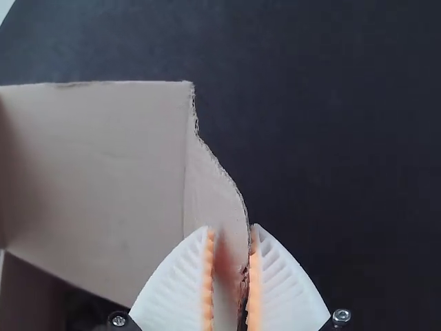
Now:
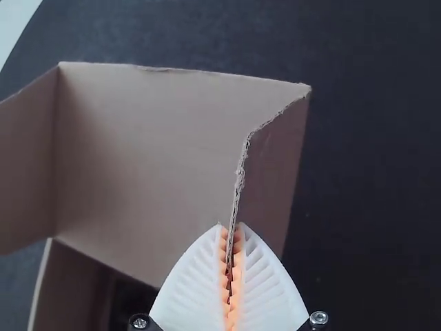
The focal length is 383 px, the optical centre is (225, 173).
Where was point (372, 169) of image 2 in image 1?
[305, 157]
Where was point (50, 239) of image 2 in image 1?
[3, 251]
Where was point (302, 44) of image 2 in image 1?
[232, 40]
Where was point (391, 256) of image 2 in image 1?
[332, 245]
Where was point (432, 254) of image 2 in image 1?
[378, 240]
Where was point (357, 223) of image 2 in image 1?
[292, 213]
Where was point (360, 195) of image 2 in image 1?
[293, 185]
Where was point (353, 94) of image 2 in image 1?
[283, 83]
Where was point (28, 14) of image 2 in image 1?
out of view
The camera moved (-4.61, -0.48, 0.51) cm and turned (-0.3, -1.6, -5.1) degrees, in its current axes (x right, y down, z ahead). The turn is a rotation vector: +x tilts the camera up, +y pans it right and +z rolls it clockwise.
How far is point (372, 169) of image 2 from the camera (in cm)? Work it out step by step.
Match in image 1: (305, 157)
Lens distortion: too large to triangulate
Depth by eye ≈ 28.4 cm
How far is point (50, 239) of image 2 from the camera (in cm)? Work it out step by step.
Match in image 1: (3, 251)
Lens distortion: too large to triangulate
Depth by eye ≈ 24.4 cm
